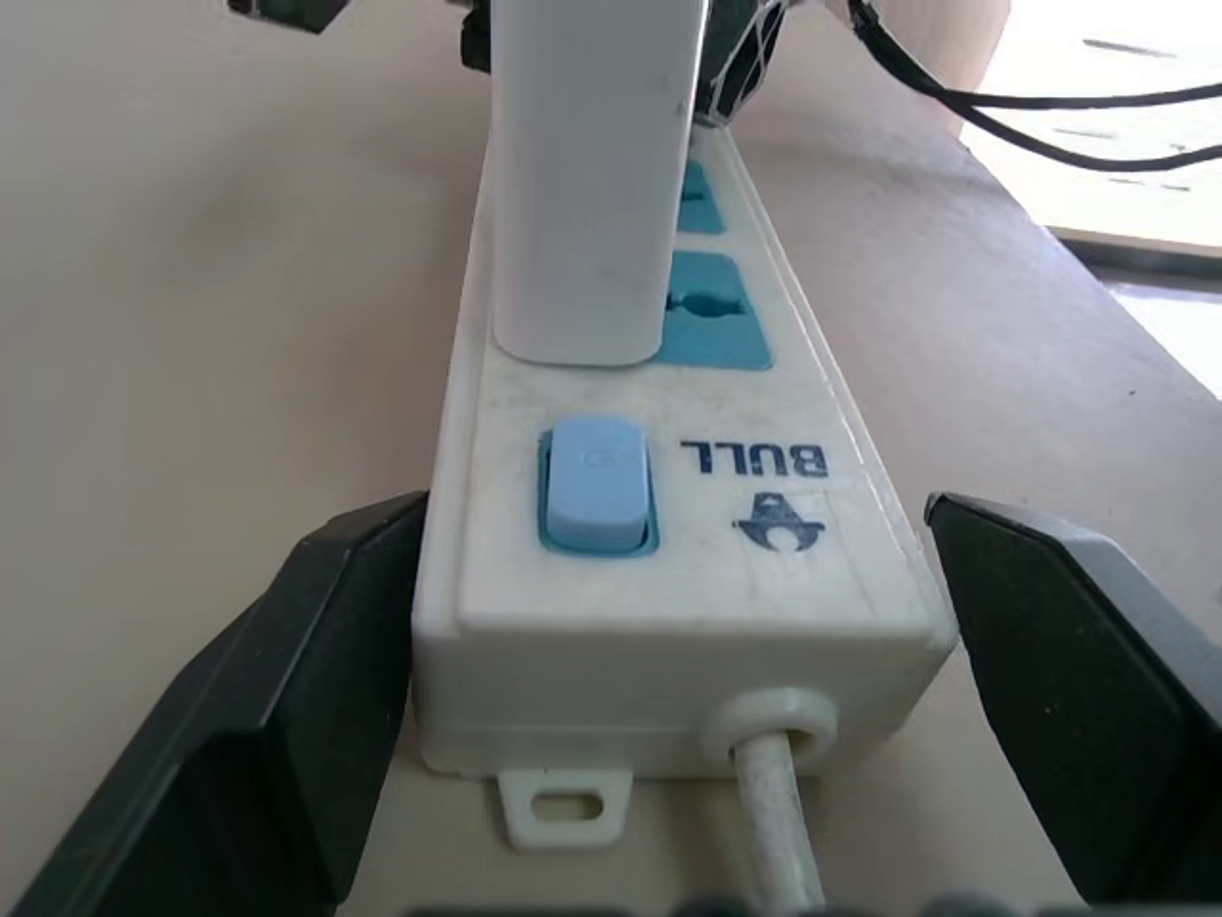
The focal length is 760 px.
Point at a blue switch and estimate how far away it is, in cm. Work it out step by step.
Pixel: (596, 488)
Opposite edges: (547, 484), (648, 484)
Size in the image = 648 − 547 = 101 px
Actual size ≈ 1.1 cm
Distance = focal length × actual size ÷ size in the image = 760 × 1.1 ÷ 101 = 8.3 cm
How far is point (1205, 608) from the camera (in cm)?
13.2
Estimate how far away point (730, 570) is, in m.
0.081
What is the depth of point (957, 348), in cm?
18.6
